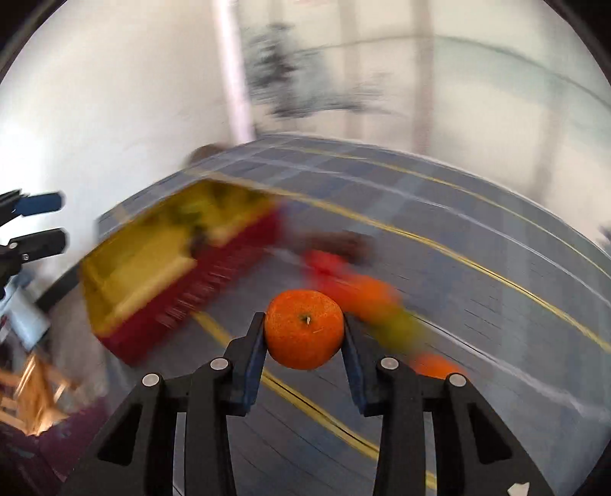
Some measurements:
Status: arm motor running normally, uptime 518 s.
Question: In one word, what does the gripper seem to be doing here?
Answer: Grasping

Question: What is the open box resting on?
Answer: On the striped grey surface

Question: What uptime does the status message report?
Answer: 518 s

Question: Camera-to-orange mandarin at x=304, y=329 range, in inches?
Answer: The distance from the camera to the orange mandarin at x=304, y=329 is 4 inches.

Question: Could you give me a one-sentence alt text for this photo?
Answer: A black gripper holds a round orange fruit above a striped grey surface, with an open box and blurry items behind it.

Question: Find the real distance, not the image one, between the orange mandarin at x=304, y=329 and the surface at x=358, y=355. (in inches)
Answer: The orange mandarin at x=304, y=329 and the surface at x=358, y=355 sit about 1 inch from each other.

